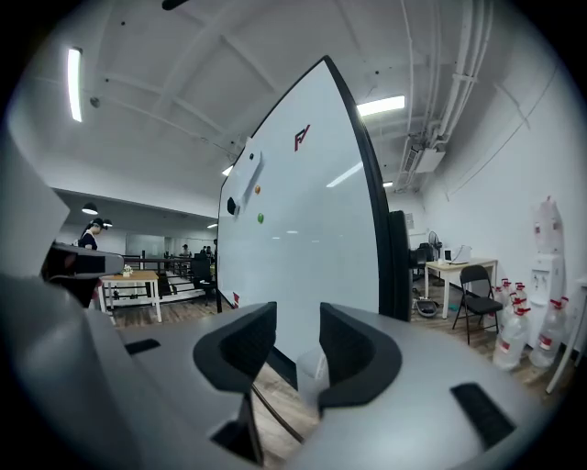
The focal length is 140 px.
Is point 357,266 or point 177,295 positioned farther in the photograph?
point 177,295

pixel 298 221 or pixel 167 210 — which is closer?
pixel 298 221

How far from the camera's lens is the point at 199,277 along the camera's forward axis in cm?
296.2

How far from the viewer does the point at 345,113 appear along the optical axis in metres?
0.212

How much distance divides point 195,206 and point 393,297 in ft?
14.041

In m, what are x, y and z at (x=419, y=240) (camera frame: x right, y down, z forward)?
(4.141, 0.177, 3.741)

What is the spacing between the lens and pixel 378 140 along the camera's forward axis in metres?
2.569

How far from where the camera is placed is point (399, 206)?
4309mm

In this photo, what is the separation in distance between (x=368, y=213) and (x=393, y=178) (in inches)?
196.66

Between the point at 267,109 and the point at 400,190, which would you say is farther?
the point at 400,190

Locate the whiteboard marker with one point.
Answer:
[312,371]

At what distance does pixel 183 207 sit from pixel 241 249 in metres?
3.661

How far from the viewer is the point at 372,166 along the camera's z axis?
6.94 inches

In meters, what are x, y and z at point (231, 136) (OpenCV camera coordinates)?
(-1.503, -2.295, 2.660)

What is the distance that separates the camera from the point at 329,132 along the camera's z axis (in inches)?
9.54

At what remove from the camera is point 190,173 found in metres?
3.011

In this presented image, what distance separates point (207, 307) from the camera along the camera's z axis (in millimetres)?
2555

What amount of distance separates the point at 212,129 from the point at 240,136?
670 mm
